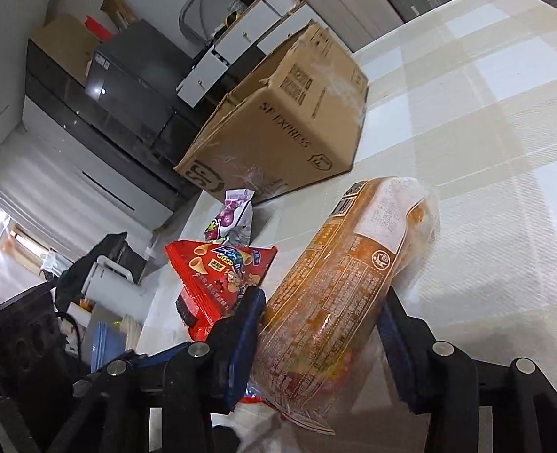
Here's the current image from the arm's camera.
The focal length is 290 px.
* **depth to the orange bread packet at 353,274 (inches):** 4
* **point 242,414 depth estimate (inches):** 8
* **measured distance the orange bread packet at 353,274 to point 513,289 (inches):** 3
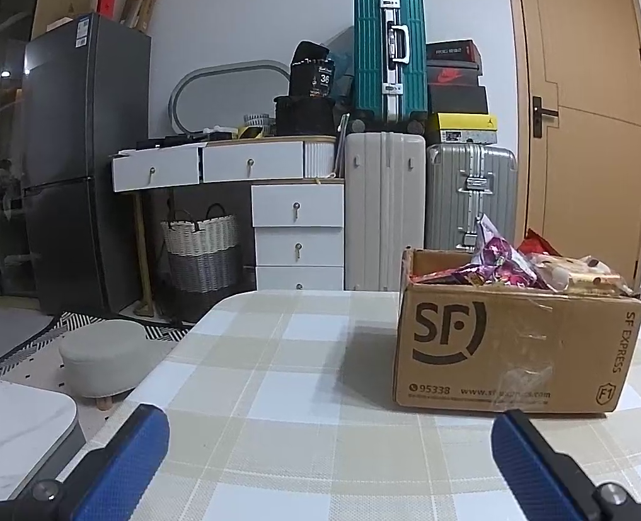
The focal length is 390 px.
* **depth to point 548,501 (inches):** 2
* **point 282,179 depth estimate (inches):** 60
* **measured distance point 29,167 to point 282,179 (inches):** 65
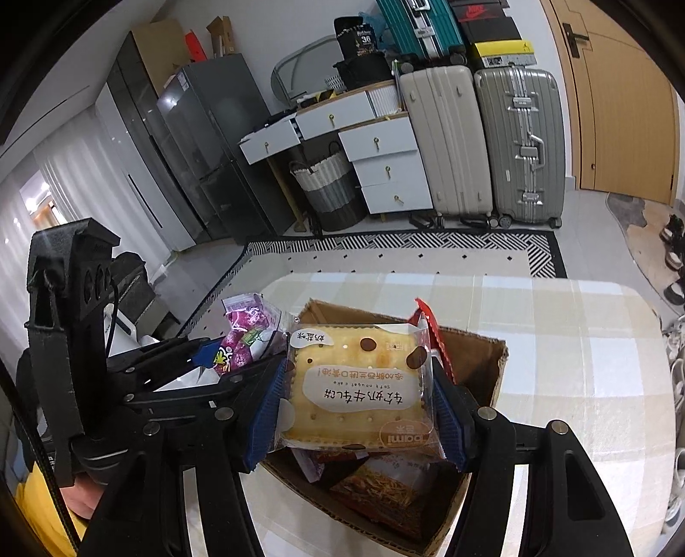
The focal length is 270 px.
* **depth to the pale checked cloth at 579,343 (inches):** 9
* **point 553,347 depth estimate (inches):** 9
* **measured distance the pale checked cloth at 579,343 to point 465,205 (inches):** 46
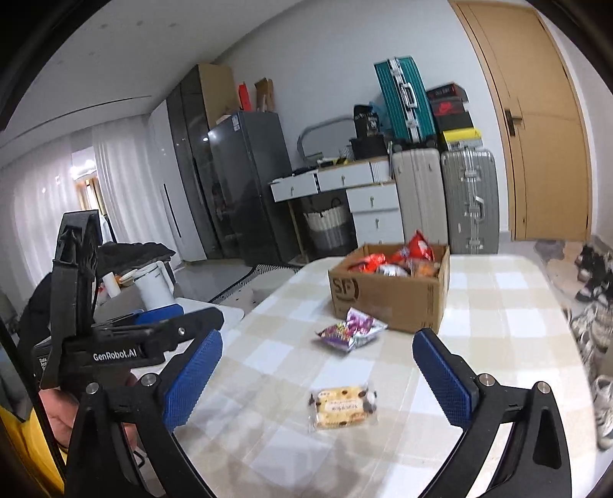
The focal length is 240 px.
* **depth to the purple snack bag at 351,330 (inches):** 16
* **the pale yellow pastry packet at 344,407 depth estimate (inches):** 11
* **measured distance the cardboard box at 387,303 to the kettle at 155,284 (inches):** 40
